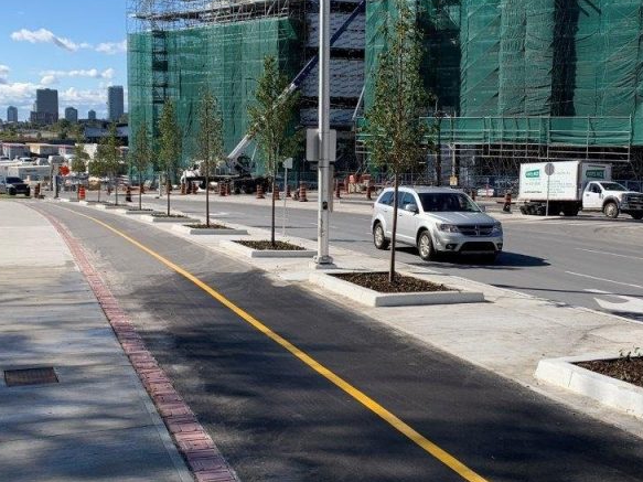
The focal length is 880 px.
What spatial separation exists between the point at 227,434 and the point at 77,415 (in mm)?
1288

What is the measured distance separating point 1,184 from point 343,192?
30.8 meters

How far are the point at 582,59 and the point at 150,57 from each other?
42636 mm

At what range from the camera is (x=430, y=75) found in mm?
52975

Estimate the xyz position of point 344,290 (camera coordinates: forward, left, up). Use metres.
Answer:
(14.04, -0.38, -0.79)

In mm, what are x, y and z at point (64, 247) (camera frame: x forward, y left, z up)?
(21670, 6167, -150)

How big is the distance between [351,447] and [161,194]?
6044cm

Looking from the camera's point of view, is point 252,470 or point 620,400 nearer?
point 252,470

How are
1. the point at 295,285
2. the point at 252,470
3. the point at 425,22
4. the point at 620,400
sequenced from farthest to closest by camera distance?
the point at 425,22 > the point at 295,285 > the point at 620,400 > the point at 252,470

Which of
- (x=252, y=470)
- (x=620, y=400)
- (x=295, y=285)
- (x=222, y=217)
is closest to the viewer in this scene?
(x=252, y=470)

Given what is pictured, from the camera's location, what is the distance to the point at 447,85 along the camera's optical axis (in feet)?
173

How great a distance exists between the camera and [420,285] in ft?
46.9

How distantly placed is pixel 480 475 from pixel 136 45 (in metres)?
75.8

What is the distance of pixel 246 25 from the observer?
6800 centimetres

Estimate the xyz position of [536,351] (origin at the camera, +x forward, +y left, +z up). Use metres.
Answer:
(9.88, -2.45, -1.26)

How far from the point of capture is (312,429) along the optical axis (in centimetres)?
700

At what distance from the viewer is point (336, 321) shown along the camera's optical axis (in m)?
11.8

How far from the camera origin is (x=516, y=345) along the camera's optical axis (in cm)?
1018

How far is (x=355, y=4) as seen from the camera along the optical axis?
71.1 metres

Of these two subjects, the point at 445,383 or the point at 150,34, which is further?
the point at 150,34

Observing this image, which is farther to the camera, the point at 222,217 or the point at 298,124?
the point at 298,124

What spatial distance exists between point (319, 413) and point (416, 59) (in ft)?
33.2

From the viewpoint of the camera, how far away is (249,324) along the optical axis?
11.6 m
